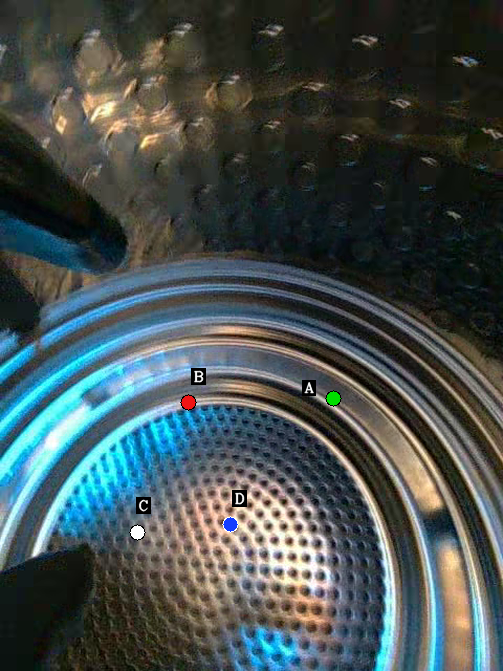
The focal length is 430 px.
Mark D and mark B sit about 130 mm from each other.
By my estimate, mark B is 452 mm from the camera.
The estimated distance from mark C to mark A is 225 mm.
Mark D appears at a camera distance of 391 mm.
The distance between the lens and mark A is 421 mm.
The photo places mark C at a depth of 394 mm.
